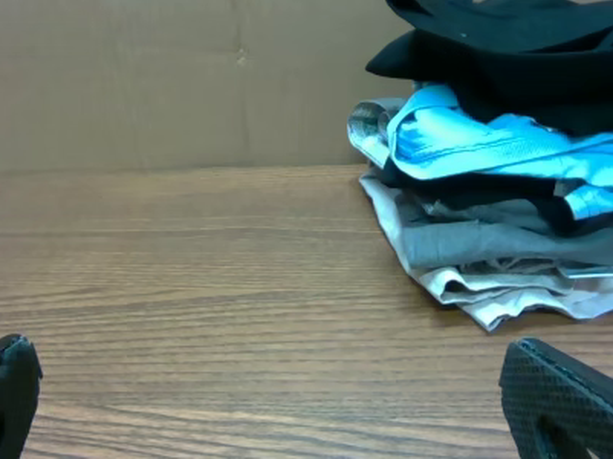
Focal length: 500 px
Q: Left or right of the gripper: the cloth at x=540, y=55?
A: right
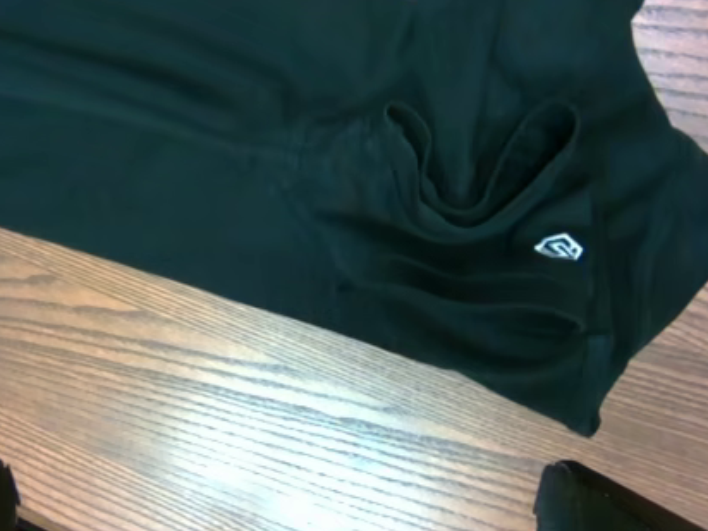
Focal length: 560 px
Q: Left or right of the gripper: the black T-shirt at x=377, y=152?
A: right
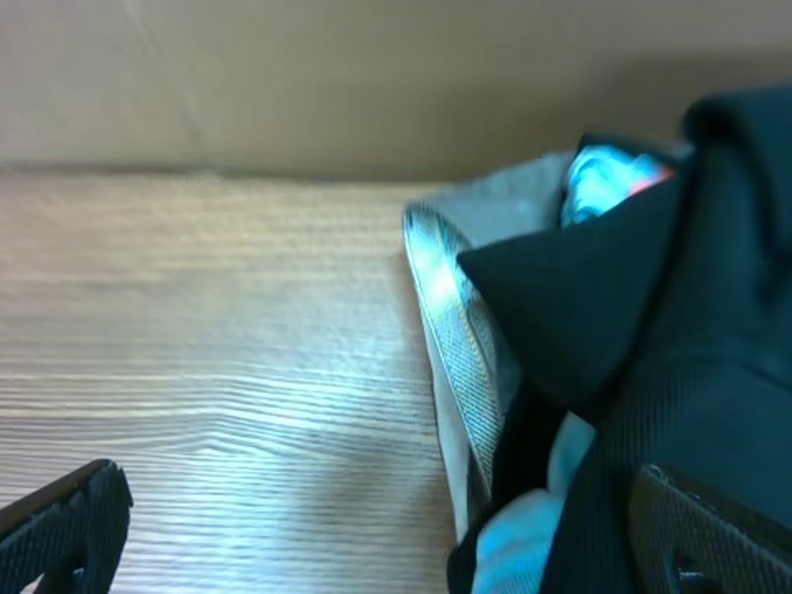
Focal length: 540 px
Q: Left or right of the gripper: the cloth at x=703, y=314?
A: right
